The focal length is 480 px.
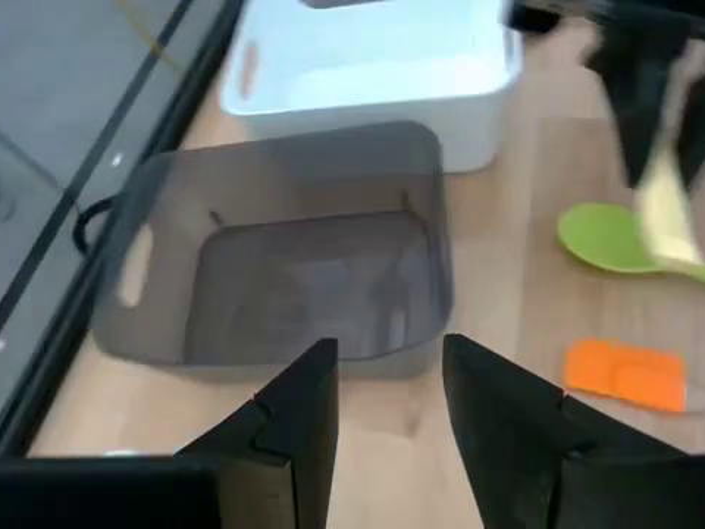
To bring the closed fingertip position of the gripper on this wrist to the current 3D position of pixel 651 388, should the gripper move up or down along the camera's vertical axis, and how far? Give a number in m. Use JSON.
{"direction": "down", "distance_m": 0.047}

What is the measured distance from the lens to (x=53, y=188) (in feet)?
5.579

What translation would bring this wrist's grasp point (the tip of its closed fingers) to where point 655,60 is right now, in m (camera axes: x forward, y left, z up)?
(0.111, -0.132, 0.114)

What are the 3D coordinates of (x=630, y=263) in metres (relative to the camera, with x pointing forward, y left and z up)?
(0.288, -0.167, 0.000)

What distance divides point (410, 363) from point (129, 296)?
173 millimetres

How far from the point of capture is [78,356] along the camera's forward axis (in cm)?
34.4

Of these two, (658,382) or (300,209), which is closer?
(658,382)

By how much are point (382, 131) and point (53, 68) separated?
2.366 m

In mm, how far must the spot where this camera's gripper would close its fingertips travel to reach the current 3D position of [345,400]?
193

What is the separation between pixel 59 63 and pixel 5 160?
54.5cm

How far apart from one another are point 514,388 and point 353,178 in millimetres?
265

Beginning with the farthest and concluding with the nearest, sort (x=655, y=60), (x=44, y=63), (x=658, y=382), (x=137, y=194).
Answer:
(x=44, y=63)
(x=137, y=194)
(x=658, y=382)
(x=655, y=60)

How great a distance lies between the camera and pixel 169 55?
194.5 cm

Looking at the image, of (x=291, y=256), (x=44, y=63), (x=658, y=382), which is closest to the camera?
(x=658, y=382)

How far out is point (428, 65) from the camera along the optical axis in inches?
15.55

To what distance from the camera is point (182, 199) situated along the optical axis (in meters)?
0.331

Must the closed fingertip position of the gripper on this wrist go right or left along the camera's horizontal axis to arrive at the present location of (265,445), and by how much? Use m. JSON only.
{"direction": "left", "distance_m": 0.019}

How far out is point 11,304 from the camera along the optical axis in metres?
1.483

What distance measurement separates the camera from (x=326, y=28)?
38.0 centimetres

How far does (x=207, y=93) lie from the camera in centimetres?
45.0

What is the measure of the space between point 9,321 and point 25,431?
1.431 m

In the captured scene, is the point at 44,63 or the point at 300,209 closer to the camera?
the point at 300,209

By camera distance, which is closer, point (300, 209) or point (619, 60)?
point (619, 60)

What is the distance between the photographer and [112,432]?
311mm

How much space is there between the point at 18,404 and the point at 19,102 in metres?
2.216

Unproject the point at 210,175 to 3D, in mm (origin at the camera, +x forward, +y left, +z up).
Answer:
(324, 97, 61)

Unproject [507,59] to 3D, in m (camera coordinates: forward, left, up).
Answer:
(0.288, -0.093, 0.123)
